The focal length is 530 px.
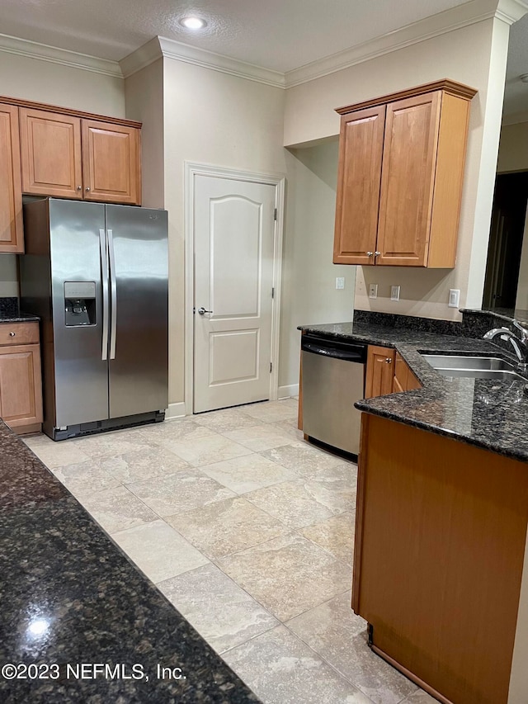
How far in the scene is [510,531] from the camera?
55.5 inches

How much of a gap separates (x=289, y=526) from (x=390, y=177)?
2278 mm

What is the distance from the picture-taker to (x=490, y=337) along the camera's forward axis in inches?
92.4

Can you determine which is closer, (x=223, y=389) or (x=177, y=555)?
(x=177, y=555)

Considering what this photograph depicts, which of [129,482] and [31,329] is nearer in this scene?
[129,482]

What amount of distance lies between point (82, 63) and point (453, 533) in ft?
14.4

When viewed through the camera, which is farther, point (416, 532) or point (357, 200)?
point (357, 200)

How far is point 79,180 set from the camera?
13.3 ft

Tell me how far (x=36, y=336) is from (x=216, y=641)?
2.75 meters

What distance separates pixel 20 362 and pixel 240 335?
1.85m

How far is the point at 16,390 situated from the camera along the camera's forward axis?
3.83 metres

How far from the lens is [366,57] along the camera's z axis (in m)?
3.93

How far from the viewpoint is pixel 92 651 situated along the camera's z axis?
0.62m

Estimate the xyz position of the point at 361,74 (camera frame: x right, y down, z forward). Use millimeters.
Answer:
(738, -2092, 4004)

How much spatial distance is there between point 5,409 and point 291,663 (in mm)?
2853

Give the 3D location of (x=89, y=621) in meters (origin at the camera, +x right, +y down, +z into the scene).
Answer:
(-0.22, 0.34, 0.67)

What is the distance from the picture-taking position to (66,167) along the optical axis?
4.00 meters

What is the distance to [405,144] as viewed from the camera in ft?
11.0

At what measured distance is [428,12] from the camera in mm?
3363

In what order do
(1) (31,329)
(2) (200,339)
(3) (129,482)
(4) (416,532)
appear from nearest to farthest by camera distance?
1. (4) (416,532)
2. (3) (129,482)
3. (1) (31,329)
4. (2) (200,339)

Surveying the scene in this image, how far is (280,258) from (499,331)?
2823mm

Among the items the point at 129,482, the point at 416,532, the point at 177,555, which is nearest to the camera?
the point at 416,532

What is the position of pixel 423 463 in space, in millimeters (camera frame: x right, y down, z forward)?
(488, 340, 1621)
